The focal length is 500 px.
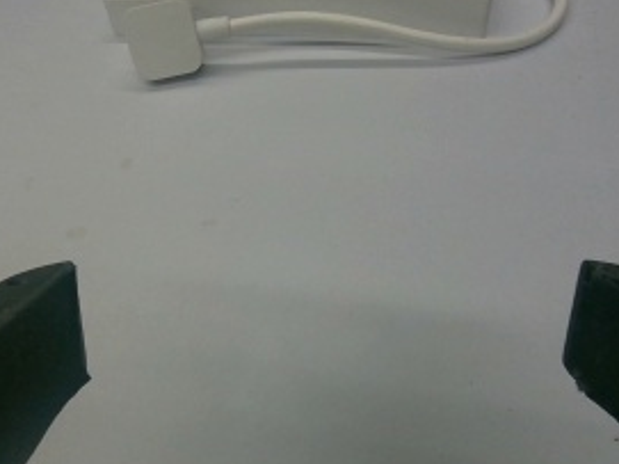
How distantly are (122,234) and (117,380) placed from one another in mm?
65

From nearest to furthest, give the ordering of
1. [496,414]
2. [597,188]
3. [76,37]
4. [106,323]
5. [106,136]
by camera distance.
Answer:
[496,414], [106,323], [597,188], [106,136], [76,37]

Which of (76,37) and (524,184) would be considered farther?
(76,37)

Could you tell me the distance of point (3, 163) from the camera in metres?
0.24

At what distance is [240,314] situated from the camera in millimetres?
180

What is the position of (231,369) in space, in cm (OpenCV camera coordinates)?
(-2.7, 4.7, 16.8)

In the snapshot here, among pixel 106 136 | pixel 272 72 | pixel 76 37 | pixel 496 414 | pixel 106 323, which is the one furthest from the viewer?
pixel 76 37

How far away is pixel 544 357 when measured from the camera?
0.543 feet

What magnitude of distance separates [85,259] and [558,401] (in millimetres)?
179

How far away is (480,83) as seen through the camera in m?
0.25

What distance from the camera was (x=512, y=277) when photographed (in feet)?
0.60

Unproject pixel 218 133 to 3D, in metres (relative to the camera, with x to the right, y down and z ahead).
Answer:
(-0.045, -0.047, 0.239)

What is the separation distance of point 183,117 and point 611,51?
214 millimetres

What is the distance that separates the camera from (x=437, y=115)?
238 mm

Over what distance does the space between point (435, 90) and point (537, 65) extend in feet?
0.18

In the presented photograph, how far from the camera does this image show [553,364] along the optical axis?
6.45 inches

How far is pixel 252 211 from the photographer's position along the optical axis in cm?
20.9

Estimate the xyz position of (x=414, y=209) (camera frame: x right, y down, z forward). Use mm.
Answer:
(42, -9, 205)

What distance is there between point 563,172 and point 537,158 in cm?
1.1

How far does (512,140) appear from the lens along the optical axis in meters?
0.23

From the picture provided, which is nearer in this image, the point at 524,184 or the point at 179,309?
the point at 179,309

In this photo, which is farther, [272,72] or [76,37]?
[76,37]

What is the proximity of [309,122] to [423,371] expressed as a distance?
130 mm
